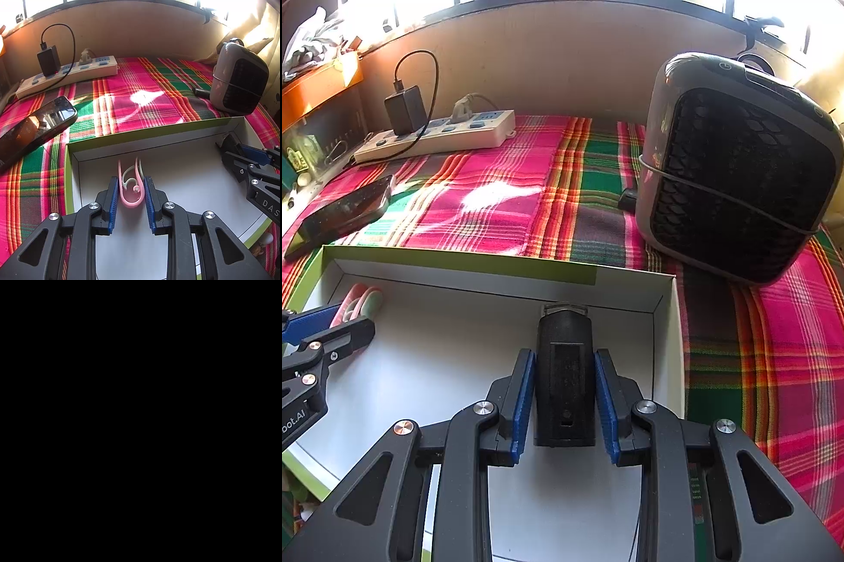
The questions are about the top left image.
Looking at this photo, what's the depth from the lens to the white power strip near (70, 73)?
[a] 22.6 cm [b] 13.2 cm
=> a
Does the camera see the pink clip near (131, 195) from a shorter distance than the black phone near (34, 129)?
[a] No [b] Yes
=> b
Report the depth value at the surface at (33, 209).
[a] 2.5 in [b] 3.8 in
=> b
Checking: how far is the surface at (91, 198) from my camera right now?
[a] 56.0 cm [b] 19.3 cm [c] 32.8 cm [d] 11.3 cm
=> d
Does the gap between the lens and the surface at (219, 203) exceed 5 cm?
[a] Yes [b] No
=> a
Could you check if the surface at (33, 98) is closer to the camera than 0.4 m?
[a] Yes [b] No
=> a
